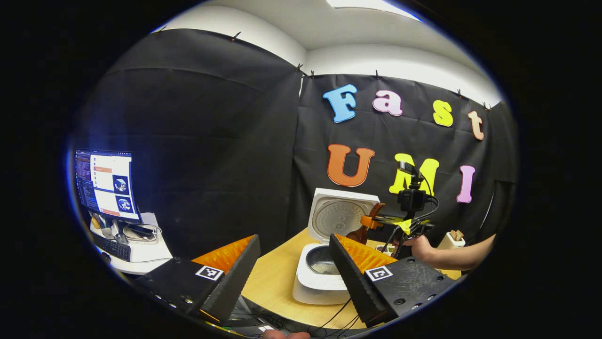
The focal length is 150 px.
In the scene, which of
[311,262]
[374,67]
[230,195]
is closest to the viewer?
[311,262]

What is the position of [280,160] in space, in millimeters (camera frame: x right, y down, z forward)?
(-144, -88, 1080)

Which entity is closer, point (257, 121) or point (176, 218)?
point (176, 218)

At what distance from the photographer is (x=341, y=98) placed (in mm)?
1064

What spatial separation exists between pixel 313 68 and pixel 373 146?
42.94 inches

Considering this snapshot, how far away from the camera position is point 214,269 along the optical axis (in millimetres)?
65

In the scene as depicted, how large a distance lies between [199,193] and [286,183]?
25.92 inches

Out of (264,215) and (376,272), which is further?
(264,215)

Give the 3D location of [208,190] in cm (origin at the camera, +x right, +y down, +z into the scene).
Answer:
(-50.4, 12.2, 71.4)

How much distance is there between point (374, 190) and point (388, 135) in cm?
45.6

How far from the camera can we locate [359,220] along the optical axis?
519 mm

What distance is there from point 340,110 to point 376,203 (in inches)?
35.81

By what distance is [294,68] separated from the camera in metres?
1.02

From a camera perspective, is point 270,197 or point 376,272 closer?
point 376,272

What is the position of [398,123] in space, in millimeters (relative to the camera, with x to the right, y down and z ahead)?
(720, -401, 872)

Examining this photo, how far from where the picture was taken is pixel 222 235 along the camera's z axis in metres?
0.78

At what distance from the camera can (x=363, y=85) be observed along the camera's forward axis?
0.98 meters

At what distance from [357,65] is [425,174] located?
4.123 ft

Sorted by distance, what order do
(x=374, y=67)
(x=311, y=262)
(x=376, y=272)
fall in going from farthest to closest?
(x=374, y=67) → (x=311, y=262) → (x=376, y=272)

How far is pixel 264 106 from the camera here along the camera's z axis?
904 mm

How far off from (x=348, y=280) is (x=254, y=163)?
91.6 centimetres

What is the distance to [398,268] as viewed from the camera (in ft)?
0.20

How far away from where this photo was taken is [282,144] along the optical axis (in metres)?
1.08
